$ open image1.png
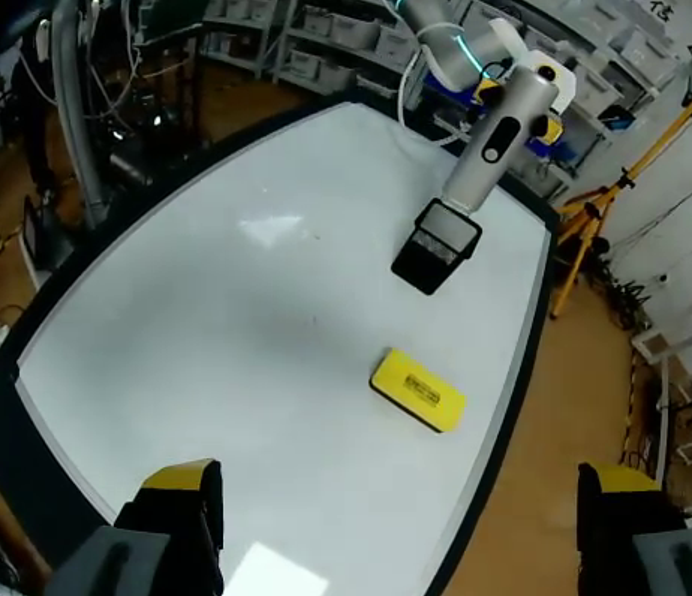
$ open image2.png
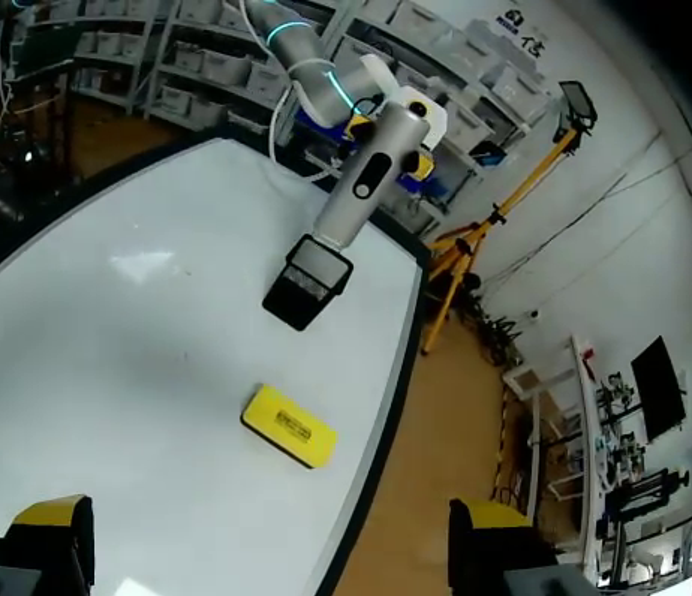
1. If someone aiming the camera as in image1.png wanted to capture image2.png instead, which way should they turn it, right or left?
right
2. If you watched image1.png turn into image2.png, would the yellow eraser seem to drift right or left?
left
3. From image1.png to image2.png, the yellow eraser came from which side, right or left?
right
